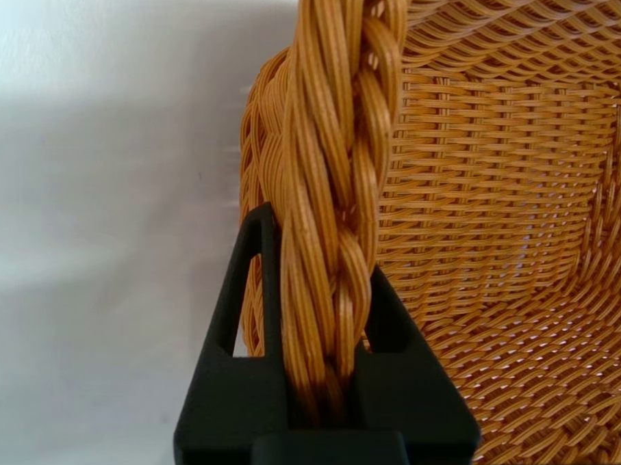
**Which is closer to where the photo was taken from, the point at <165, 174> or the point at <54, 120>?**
the point at <54, 120>

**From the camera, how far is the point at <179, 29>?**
13.4 centimetres

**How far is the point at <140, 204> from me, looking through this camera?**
14.1 centimetres

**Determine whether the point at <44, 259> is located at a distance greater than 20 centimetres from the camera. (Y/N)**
N

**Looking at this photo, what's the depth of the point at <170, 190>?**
14.6 centimetres

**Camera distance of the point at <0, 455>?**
13.4 centimetres

